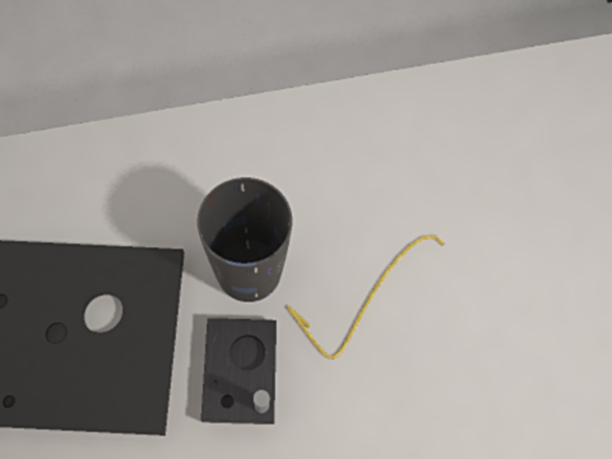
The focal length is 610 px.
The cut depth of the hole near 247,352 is 1.2cm.
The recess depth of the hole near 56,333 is 0.5cm.
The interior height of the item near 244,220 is 13.4cm.
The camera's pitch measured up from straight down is 21 degrees.
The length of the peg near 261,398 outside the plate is 6.5cm.
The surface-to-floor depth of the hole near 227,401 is 1.6cm.
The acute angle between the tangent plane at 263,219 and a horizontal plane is 88 degrees.
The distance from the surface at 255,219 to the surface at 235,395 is 16.4cm.
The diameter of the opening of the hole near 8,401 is 1.2cm.
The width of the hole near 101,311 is 4.0cm.
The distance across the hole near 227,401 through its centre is 1.2cm.
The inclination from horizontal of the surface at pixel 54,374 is 0 degrees.
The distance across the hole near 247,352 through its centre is 3.3cm.
